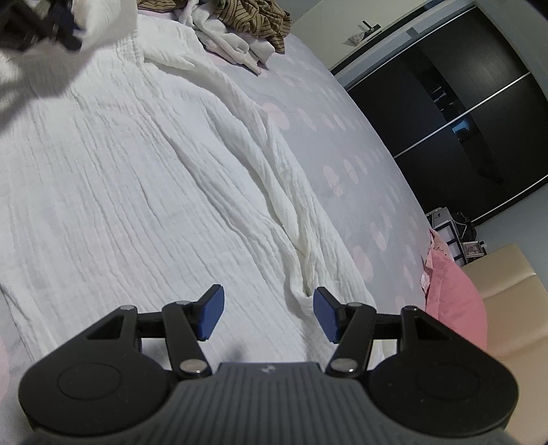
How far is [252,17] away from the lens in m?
0.406

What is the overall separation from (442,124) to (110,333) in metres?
2.531

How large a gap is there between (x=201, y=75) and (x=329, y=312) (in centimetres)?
34.7

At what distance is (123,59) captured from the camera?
205mm

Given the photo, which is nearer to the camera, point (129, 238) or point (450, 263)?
point (129, 238)

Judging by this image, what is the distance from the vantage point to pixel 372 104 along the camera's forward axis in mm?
2087

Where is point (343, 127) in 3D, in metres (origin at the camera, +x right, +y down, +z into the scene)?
(0.218, -0.322, 0.726)

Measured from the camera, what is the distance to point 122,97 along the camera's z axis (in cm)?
18.8

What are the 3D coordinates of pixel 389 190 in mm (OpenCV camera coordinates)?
(398, -141, 804)

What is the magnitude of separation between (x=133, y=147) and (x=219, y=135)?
119 mm

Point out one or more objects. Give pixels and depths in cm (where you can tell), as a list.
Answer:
- wardrobe [462, 113]: 163.1 cm
- bed [359, 143]
- pillow [452, 294]: 60.5 cm
- wide cloth [129, 177]: 17.3 cm

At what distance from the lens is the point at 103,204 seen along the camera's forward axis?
0.496ft

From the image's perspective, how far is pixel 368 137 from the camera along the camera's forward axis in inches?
38.16

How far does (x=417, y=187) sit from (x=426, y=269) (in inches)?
65.17

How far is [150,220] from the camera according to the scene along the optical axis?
176 mm

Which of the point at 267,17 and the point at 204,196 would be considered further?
the point at 267,17

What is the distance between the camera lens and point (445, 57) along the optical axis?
1518mm

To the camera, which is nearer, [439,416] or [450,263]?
[439,416]
